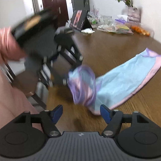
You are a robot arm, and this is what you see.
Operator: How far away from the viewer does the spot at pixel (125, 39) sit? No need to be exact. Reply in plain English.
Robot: From where the picture was taken, the spot at pixel (125, 39) is about 19 in away.
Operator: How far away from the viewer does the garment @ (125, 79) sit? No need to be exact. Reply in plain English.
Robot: From where the picture was taken, the garment @ (125, 79) is about 9 in away.
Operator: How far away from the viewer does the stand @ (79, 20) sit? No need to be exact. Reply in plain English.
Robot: From where the picture was taken, the stand @ (79, 20) is about 25 in away.
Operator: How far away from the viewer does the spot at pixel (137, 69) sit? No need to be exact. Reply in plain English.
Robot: From where the picture was taken, the spot at pixel (137, 69) is about 10 in away.
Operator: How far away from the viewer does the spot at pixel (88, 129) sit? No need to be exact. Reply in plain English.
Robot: From where the picture was taken, the spot at pixel (88, 129) is about 7 in away.
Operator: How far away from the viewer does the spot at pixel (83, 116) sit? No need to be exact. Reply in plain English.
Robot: From where the picture was taken, the spot at pixel (83, 116) is about 8 in away.
